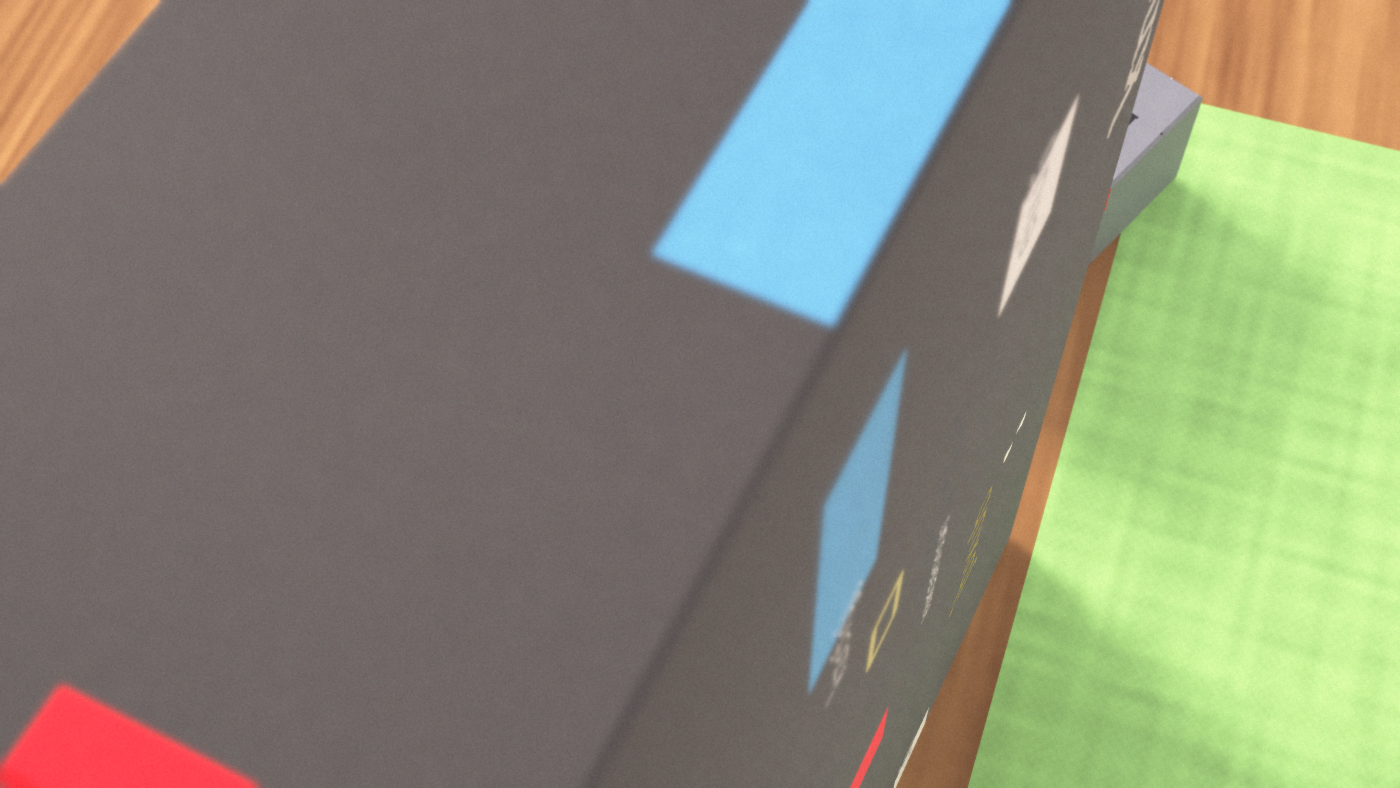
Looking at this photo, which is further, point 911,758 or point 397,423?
point 911,758

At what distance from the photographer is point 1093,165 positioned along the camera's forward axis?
0.759 ft

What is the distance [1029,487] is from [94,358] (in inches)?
11.05

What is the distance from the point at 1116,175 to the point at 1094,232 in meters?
0.113

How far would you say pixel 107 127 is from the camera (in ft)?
0.423

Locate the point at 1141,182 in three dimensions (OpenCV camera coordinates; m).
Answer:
(0.098, -0.047, 0.395)

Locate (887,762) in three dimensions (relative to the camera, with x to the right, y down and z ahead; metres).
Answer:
(0.032, 0.062, 0.299)

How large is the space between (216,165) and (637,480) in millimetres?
40

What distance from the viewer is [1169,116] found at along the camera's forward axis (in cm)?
38.8

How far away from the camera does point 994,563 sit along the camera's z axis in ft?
1.171

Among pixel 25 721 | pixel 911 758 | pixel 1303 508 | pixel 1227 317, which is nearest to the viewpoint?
pixel 25 721

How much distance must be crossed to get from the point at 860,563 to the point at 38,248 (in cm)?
8.2

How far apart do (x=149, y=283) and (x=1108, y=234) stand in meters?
0.309

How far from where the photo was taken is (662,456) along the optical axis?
114 mm

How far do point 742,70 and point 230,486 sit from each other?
48 mm

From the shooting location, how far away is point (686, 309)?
120 mm

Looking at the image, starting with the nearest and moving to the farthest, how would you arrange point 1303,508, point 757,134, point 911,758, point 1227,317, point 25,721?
1. point 25,721
2. point 757,134
3. point 911,758
4. point 1303,508
5. point 1227,317

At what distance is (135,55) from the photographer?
5.22 inches

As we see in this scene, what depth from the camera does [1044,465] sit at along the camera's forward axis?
1.242ft

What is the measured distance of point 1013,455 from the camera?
0.967 ft

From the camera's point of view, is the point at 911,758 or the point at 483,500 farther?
the point at 911,758

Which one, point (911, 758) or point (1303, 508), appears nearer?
point (911, 758)

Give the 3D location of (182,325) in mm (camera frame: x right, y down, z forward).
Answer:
(-35, -5, 120)
